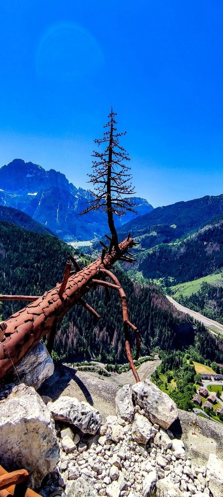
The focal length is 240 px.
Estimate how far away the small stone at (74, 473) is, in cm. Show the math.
Opposite edges: (73, 465), (73, 479)
True size ≈ 28.7 cm
Size in pixels = 479 - 465 = 14 px
Distance = focal length · true size / size in pixels = 240 · 28.7 / 14 = 492.0 cm
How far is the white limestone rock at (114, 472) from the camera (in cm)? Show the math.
Opposite edges: (113, 465), (113, 480)
True size ≈ 32.7 cm
Size in pixels = 480 - 465 = 15 px
Distance = focal length · true size / size in pixels = 240 · 32.7 / 15 = 523.2 cm
